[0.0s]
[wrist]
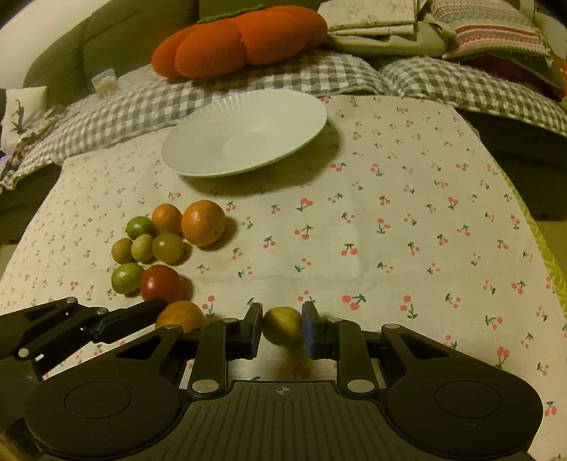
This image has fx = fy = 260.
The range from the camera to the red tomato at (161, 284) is 8 inches.
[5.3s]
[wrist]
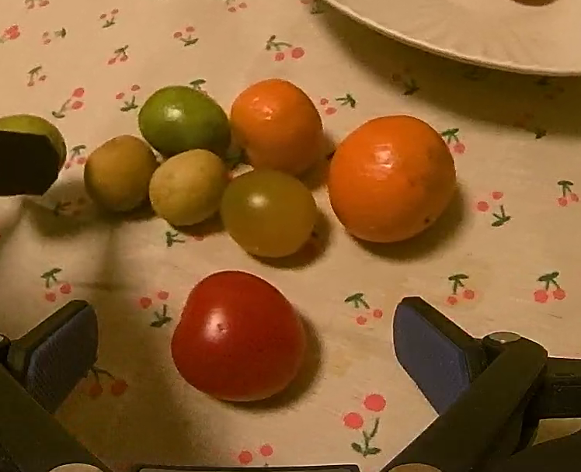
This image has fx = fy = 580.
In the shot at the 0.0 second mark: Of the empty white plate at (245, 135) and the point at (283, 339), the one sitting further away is the empty white plate at (245, 135).
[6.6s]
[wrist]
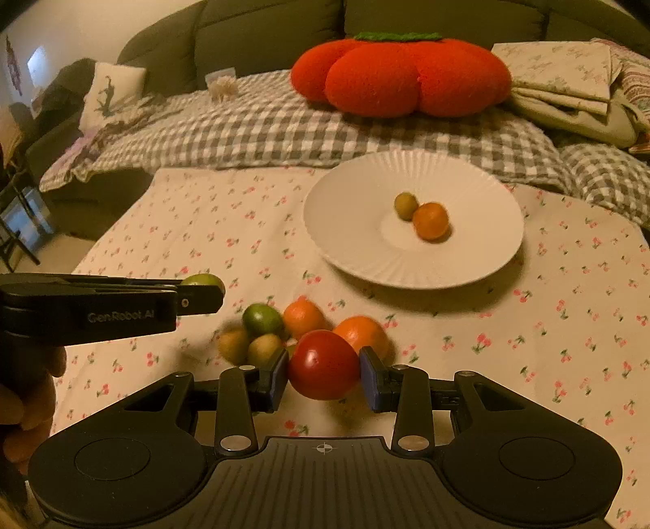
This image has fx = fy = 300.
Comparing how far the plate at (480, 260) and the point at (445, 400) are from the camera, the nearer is the point at (445, 400).
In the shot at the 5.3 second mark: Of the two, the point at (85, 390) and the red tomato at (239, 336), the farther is the point at (85, 390).
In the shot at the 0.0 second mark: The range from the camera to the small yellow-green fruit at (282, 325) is 5 inches.
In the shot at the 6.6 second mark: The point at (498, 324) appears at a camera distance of 9 inches.
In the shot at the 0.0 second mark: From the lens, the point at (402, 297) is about 7 inches away.
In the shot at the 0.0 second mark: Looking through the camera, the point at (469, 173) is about 10 inches away.
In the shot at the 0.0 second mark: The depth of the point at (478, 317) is 6 inches.
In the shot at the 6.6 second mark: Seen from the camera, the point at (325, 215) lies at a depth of 12 inches.
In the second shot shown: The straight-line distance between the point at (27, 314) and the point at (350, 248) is 5 inches.
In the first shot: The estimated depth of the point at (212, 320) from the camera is 8 inches.
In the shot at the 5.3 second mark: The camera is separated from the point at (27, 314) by 8 inches.
